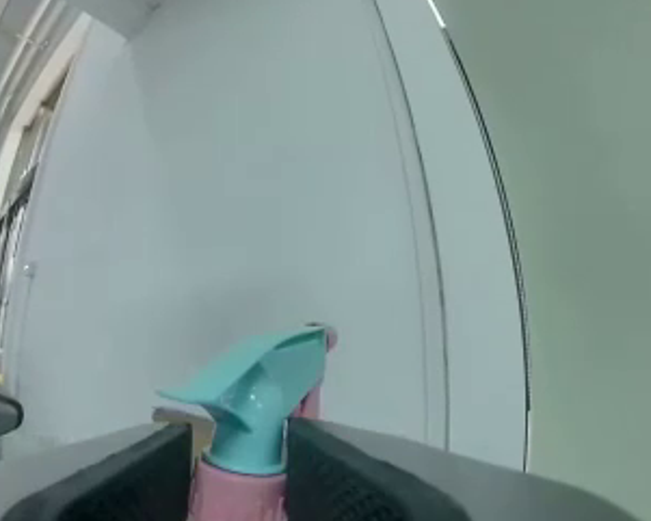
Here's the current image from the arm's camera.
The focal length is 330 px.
The depth of the spot at (46, 431) is 37.4 inches.
Between the spot at (247, 189) and the spot at (182, 178), the one more in the foreground is the spot at (247, 189).
From where the picture was taken, the spot at (7, 98) is about 130.6 inches away.
